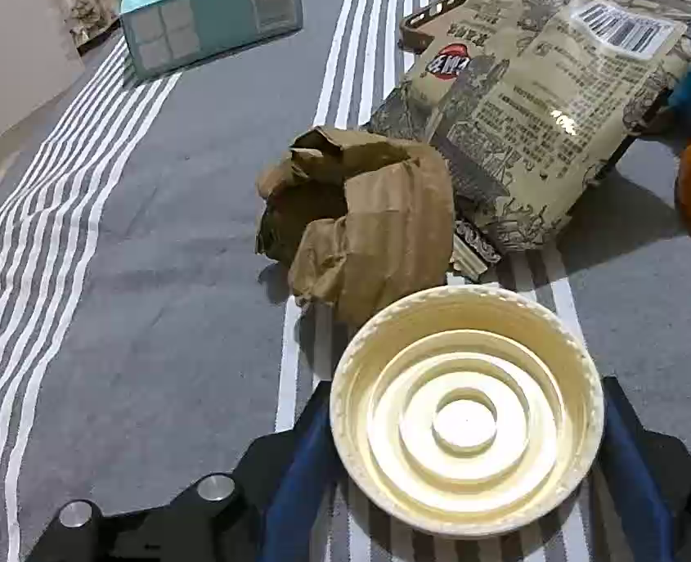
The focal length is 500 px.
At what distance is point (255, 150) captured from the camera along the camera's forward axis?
0.20m

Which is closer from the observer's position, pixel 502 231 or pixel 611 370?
pixel 611 370

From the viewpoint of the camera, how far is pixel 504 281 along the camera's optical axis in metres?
0.14

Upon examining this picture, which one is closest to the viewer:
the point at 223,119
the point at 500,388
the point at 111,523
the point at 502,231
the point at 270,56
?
the point at 111,523

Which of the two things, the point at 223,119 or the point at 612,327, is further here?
the point at 223,119

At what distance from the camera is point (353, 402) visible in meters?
0.11

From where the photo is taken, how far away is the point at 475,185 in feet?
0.48

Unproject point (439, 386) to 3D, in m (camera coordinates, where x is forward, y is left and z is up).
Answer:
(0.114, -0.021, -0.025)

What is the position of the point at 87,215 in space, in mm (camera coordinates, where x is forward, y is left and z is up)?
(201, 115, 27)

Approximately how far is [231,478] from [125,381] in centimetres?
8.1

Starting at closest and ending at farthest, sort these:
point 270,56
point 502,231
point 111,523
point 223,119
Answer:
1. point 111,523
2. point 502,231
3. point 223,119
4. point 270,56

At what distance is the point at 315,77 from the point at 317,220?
5.17 inches

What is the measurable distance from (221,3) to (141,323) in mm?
193

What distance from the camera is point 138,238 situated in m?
0.19

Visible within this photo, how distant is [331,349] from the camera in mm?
141

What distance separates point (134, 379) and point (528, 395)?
116 millimetres

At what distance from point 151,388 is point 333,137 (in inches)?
3.60

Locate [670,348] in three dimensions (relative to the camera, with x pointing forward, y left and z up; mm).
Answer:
(117, -88, -19)

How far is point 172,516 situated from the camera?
0.07 m

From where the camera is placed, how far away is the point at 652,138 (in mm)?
168

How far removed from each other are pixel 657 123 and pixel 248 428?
7.30 inches

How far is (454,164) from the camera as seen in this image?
0.498 feet

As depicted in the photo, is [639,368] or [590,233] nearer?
[639,368]
